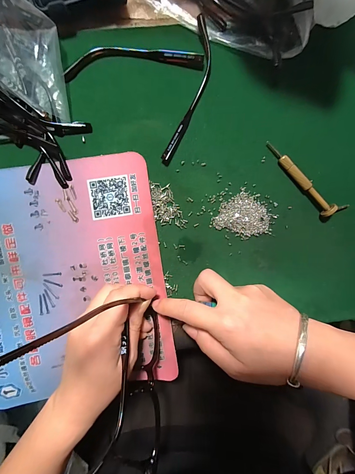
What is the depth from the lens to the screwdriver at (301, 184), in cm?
24.0
